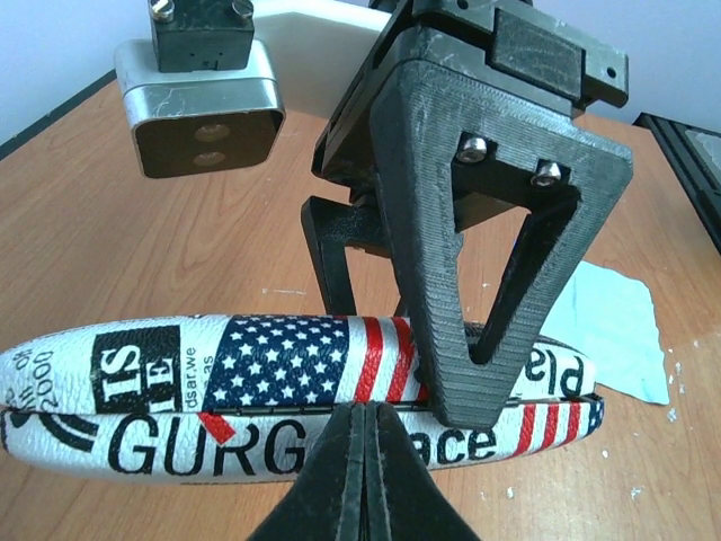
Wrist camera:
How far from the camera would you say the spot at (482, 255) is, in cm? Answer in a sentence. From where the picture was taken, the spot at (482, 255) is about 40.6 centimetres away.
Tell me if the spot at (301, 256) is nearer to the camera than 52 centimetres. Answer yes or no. yes
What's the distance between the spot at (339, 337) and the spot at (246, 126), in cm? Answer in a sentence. In the real scene, the spot at (339, 337) and the spot at (246, 126) are separated by 6.6 centimetres, point to point.
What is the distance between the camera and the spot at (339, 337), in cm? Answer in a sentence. Seen from the camera, the spot at (339, 337) lies at a depth of 10.2 centimetres.
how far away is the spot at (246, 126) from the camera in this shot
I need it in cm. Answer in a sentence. Looking through the camera, the spot at (246, 126) is about 12.4 centimetres away.
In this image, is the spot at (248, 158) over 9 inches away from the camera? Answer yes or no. no
